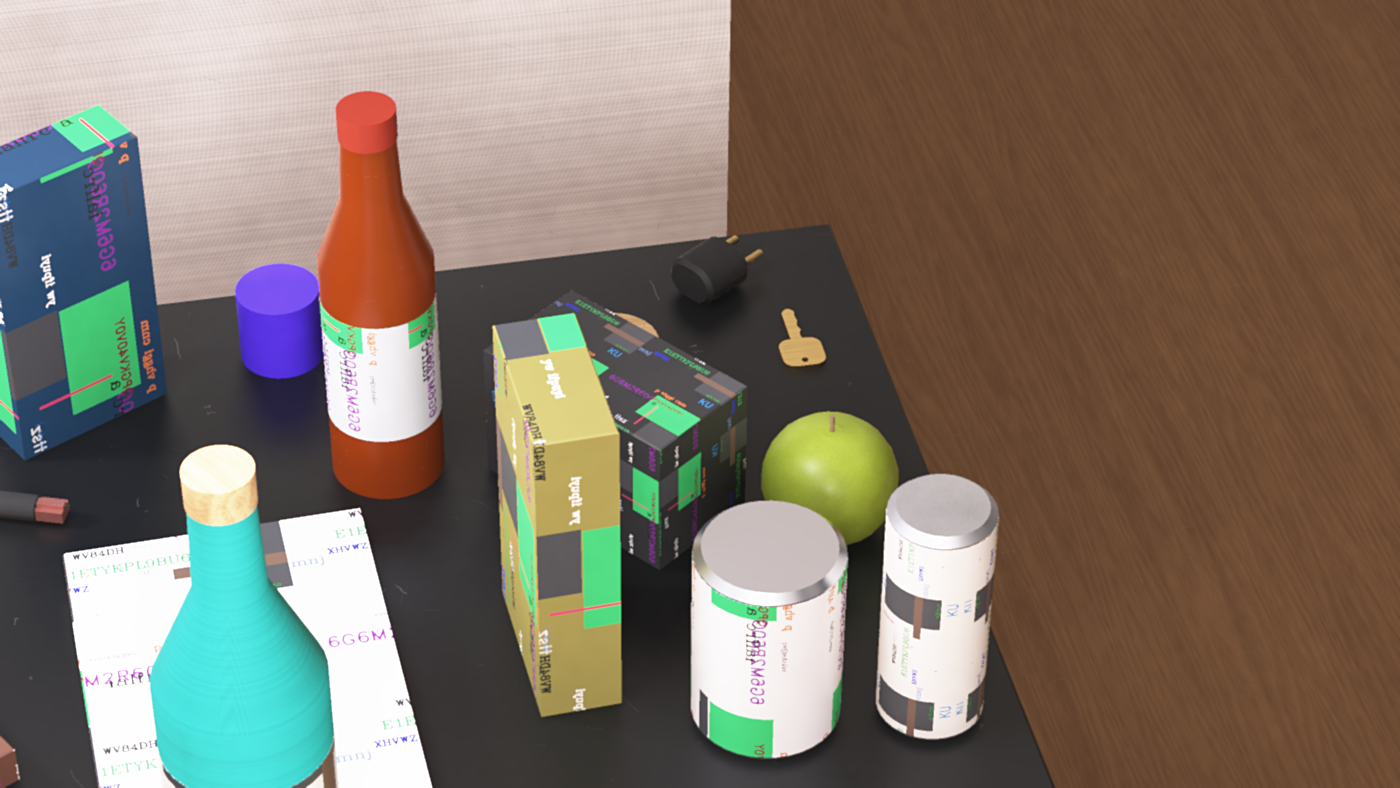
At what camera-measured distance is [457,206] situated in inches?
92.73

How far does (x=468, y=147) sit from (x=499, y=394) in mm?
675

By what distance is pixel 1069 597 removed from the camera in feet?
9.82

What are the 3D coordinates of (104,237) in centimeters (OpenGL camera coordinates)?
(-31.2, 8.2, -180.7)

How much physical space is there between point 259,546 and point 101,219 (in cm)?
43.9

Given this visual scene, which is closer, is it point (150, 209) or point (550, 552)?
point (550, 552)

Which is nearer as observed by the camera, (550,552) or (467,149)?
(550,552)

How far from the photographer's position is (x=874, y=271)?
10.993 ft

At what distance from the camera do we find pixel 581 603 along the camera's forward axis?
1663 millimetres

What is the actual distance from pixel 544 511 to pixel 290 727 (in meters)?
0.22

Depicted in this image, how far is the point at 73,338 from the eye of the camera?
1829 millimetres

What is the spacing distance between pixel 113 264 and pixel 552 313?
23.3 centimetres

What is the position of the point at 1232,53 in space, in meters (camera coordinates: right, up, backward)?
(0.564, 0.361, -3.649)

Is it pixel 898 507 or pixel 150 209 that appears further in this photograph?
pixel 150 209

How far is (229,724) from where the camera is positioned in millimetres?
1430

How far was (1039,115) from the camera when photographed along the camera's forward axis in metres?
3.56

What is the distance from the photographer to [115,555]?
176.6cm

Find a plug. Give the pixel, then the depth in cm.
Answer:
[32, 507], 180.6 cm
